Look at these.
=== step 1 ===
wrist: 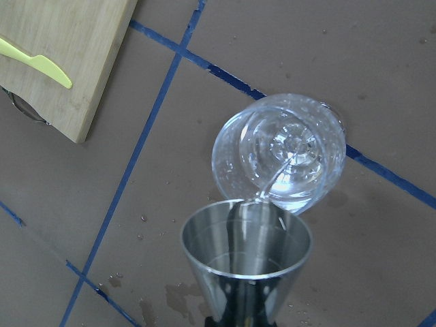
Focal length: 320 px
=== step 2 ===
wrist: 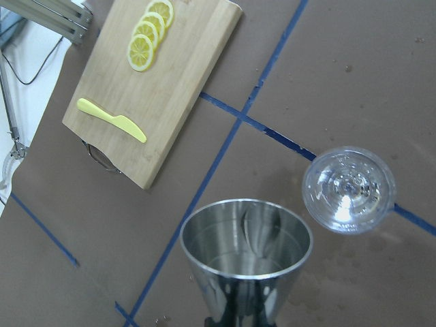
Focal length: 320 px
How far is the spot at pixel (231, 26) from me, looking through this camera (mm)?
about 489 mm
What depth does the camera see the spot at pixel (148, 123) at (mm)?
about 539 mm
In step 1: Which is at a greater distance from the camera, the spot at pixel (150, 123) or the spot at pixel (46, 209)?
the spot at pixel (46, 209)
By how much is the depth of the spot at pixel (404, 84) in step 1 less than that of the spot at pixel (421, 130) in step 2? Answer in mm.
86 mm
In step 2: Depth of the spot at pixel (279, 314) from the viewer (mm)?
about 452 mm
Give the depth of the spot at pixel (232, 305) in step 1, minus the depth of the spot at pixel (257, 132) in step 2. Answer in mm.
-322 mm
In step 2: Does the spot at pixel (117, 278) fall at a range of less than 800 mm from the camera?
yes
